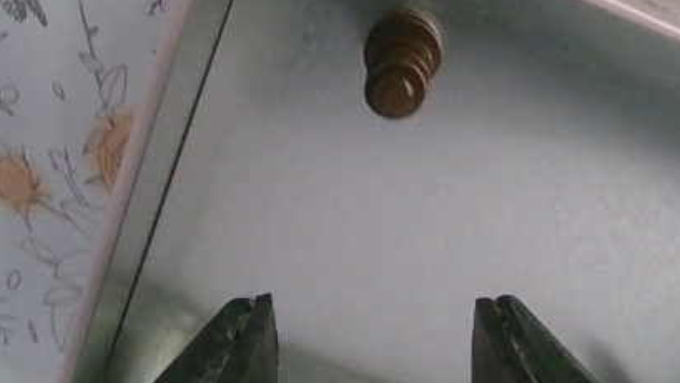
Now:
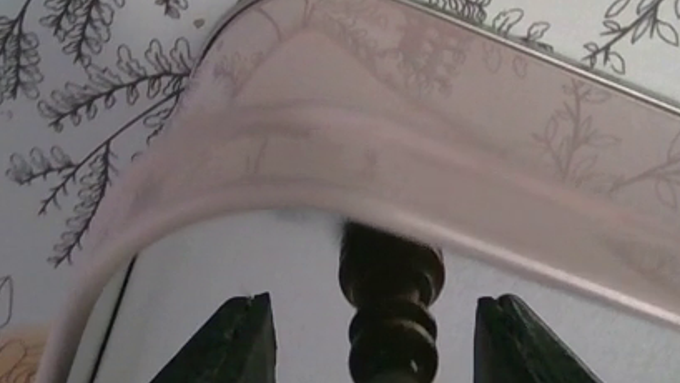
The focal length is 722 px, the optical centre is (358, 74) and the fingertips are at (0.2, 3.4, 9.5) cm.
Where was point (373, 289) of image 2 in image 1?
[386, 47]
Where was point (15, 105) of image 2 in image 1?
out of view
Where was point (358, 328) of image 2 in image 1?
[373, 69]
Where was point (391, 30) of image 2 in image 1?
out of view
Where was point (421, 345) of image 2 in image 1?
[416, 79]
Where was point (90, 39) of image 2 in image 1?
out of view
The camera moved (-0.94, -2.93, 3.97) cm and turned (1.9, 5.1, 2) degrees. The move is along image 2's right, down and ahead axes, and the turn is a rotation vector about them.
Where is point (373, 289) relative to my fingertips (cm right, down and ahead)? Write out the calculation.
In image 1: (386, 47)
Lens distortion: small
With the camera's turn undone = (386, 47) rotated by (-1.9, -5.1, -2) degrees = (321, 71)
Shift in y = 71 - 289 = -218 px
Pixels from centre = 71 - 74 = -3 px
Depth = (focal length * move down - pixels from centre * move ahead) / shift = (722 * (-2.93) - (-3) * 3.97) / (-218) = (-2115.46 - (-11.91)) / (-218) = -2103.55 / (-218) = 9.6 cm
Right of the camera = (x - centre x) * depth / focal length = (373 - 358) * 9.6 / 722 = 0.2 cm
Down from the camera = (y - centre y) * depth / focal length = (289 - 74) * 9.6 / 722 = 2.9 cm
Offset = (right, down, depth) - fingertips = (0.2, 2.9, 9.6) - (0.2, 3.4, 9.5) = (0.0, -0.5, 0.1) cm
Between the fingers? yes
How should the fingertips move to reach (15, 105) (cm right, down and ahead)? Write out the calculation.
In image 1: out of view, so can't triangulate
Estimated depth: about 11.1 cm
Right of the camera = (x - centre x) * depth / focal length = (15 - 358) * 11.1 / 722 = -5.3 cm
Down from the camera = (y - centre y) * depth / focal length = (105 - 74) * 11.1 / 722 = 0.5 cm
Offset = (right, down, depth) - fingertips = (-5.3, 0.5, 11.1) - (0.2, 3.4, 9.5) = (-5.5, -2.9, 1.6) cm
Between the fingers? no
